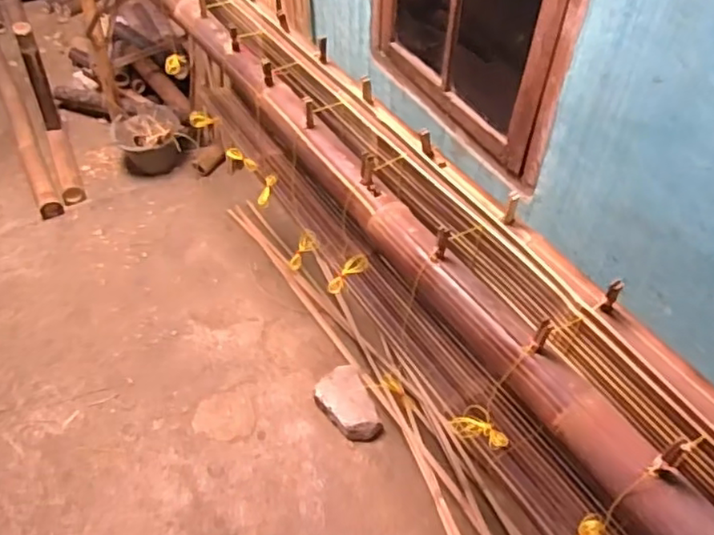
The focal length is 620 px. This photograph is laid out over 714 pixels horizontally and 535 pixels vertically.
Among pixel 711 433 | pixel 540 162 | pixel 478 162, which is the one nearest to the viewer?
pixel 711 433

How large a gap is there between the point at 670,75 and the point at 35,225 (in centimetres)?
207.2

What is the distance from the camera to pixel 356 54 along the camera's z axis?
6.012 ft

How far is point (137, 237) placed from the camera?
217.5 cm

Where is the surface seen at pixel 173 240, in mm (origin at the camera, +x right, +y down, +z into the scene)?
(-648, -95, 2148)

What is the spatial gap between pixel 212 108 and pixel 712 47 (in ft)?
3.988

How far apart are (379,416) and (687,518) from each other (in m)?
1.039

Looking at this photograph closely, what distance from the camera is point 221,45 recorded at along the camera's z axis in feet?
4.174

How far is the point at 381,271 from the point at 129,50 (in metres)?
1.955

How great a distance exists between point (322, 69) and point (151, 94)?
5.751 ft

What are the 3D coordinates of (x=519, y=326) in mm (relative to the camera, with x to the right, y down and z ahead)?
(204, 75, 805)

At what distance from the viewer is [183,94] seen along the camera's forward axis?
8.481 ft

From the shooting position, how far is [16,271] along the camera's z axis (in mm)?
2089

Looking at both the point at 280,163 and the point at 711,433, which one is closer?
the point at 711,433

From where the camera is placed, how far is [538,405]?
76.4 centimetres

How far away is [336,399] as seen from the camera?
1.650 m

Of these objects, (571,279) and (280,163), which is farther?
(280,163)

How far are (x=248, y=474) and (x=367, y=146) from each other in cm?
96.3

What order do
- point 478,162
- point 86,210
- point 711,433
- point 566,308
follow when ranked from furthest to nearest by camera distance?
1. point 86,210
2. point 478,162
3. point 566,308
4. point 711,433

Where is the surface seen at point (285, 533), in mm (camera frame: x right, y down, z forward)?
(-176, 648, 1501)

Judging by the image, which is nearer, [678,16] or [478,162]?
[678,16]

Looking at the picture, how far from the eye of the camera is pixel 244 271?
203.4cm

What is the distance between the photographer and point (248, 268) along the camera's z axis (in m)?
2.044
